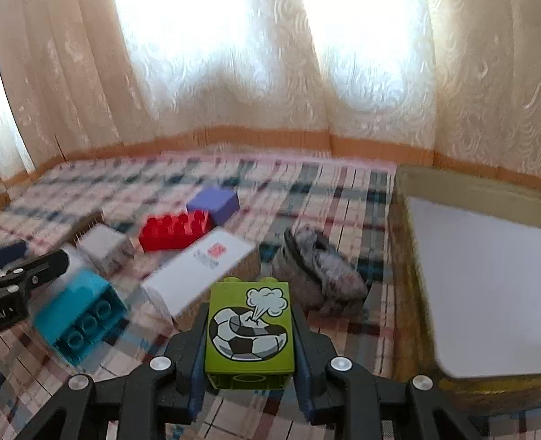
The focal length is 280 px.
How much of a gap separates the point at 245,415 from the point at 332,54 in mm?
353

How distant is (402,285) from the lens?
15.8cm

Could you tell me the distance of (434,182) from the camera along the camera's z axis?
0.230 m

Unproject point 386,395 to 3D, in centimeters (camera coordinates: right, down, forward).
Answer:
(3.5, 5.0, 6.4)

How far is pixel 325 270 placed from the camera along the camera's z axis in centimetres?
16.3

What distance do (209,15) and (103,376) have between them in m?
0.432

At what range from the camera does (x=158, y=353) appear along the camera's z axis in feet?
0.496

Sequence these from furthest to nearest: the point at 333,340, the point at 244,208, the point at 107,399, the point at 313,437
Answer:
the point at 244,208 > the point at 333,340 > the point at 313,437 > the point at 107,399

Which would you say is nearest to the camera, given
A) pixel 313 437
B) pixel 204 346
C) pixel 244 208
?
pixel 204 346

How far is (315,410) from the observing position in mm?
62

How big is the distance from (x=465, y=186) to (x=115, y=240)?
1.101 feet

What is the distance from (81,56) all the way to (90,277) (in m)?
0.430

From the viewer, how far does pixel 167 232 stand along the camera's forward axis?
0.229 meters

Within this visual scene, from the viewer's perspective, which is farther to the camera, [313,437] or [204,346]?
[313,437]

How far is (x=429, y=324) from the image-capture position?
10.2 centimetres

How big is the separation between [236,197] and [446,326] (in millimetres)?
217

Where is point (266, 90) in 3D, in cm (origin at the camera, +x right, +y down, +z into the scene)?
(-0.3, -16.9, 33.2)

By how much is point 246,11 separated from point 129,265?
0.314m

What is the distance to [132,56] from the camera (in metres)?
0.318

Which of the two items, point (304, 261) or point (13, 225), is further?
point (13, 225)

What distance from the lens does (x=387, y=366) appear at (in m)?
0.135

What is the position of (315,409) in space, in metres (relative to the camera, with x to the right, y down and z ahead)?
(0.014, 0.051, 0.062)
